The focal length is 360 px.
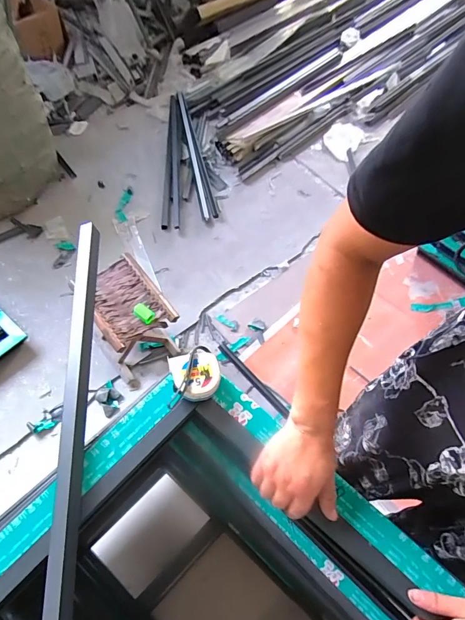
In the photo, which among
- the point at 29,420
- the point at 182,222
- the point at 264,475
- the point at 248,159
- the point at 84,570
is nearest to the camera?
the point at 264,475

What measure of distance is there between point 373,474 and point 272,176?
5.920ft

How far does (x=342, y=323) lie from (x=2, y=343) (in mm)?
1345

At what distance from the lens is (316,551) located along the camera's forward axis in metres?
0.469

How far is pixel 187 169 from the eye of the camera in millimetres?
2067

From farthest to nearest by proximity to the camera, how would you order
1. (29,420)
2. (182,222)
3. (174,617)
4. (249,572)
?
(182,222) → (29,420) → (249,572) → (174,617)

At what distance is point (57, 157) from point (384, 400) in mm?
2033

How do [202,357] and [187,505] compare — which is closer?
[202,357]

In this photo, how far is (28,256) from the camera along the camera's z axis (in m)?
1.646

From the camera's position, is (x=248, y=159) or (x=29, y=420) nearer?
(x=29, y=420)

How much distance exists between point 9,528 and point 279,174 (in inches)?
80.47

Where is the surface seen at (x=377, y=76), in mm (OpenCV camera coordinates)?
(784, -1229, 2557)

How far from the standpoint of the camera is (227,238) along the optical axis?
6.132 feet

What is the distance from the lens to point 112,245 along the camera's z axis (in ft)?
5.686

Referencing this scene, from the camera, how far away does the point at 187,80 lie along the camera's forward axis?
95.33 inches

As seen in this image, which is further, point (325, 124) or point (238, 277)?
point (325, 124)

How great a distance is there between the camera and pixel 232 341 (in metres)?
1.520

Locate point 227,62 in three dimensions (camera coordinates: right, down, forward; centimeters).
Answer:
(-6.0, -131.7, 247.6)

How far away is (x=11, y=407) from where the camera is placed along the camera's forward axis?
123.0 centimetres

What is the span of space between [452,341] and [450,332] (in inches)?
0.68

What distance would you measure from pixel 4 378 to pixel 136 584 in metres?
0.914

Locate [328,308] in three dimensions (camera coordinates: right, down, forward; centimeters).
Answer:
(10.1, 0.7, 42.0)

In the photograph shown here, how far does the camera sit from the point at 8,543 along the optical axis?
0.366 meters
